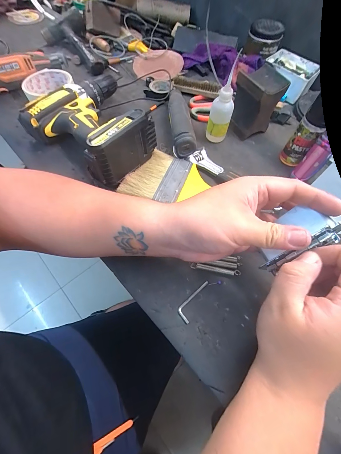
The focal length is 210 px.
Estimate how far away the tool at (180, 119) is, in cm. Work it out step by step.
Edge pixels: (176, 89), (185, 158)
Actual size across the line of sight ~ 12.6 cm
Apparent size = sqrt((185 - 176)**2 + (158 - 89)**2) = 70 px
Distance from the camera = focal length * actual size / apparent size = 210 * 12.6 / 70 = 37.8 cm
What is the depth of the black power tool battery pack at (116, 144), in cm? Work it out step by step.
Edge pixels: (90, 172), (151, 118)
Actual size across the line of sight ~ 12.1 cm
Apparent size = sqrt((151 - 90)**2 + (172 - 118)**2) = 81 px
Distance from the camera = focal length * actual size / apparent size = 210 * 12.1 / 81 = 31.4 cm
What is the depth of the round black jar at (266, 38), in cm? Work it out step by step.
Edge pixels: (270, 19), (259, 55)
Actual size across the line of sight ~ 8.3 cm
Apparent size = sqrt((270 - 259)**2 + (55 - 19)**2) = 38 px
Distance from the camera = focal length * actual size / apparent size = 210 * 8.3 / 38 = 45.9 cm
